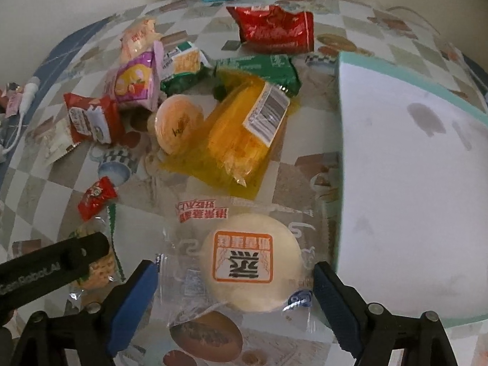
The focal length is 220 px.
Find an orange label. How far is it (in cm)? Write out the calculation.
Position in the image: (241, 255)
Edge pixels: (213, 255), (273, 258)
Size in the image = √((273 − 213)² + (258 − 255)²) = 60 px
Physical size ≈ 2.9 cm
Distance from the camera = focal length × physical size ÷ size in the image = 220 × 2.9 ÷ 60 = 10.6 cm
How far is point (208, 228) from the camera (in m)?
0.115
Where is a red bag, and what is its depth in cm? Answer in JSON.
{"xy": [269, 30], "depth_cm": 16.5}
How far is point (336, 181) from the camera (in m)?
0.155
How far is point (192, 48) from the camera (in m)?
0.188
